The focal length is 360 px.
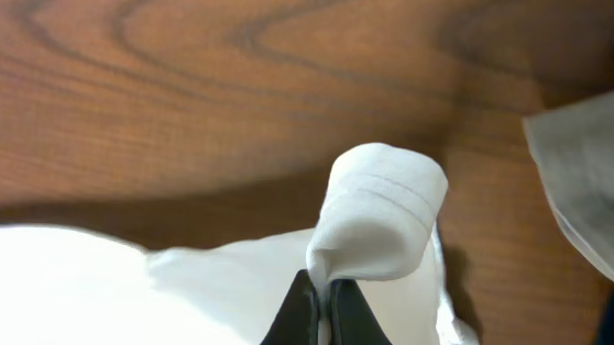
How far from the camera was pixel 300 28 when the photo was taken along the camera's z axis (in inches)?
9.23

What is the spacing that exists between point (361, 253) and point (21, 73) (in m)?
0.34

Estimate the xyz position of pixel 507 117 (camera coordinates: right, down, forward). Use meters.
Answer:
(0.118, -0.033, 0.203)

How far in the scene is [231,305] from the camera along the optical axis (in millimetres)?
256

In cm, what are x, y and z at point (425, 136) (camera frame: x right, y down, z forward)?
(7.3, -2.2, 21.7)

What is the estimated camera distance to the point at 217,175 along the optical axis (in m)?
0.26

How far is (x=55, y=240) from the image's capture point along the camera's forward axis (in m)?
0.30

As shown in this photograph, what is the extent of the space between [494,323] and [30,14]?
1.368 ft

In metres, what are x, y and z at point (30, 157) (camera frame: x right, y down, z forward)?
(-0.234, -0.013, 0.309)

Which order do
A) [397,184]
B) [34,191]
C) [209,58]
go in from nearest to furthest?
[397,184] → [209,58] → [34,191]

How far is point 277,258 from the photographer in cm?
24.7

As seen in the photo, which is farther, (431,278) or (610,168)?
(431,278)

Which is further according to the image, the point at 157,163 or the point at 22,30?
the point at 22,30

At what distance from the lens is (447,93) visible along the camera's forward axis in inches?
8.32

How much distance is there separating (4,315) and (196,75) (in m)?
0.27

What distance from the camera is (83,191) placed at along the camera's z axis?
295 millimetres

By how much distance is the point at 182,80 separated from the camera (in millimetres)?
262

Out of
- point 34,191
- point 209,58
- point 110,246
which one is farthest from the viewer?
point 34,191

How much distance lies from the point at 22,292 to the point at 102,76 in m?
0.20

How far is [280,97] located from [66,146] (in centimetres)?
18.9

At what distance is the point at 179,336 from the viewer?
0.27m

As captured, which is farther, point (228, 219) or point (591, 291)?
point (228, 219)

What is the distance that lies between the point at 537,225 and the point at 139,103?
0.931 ft
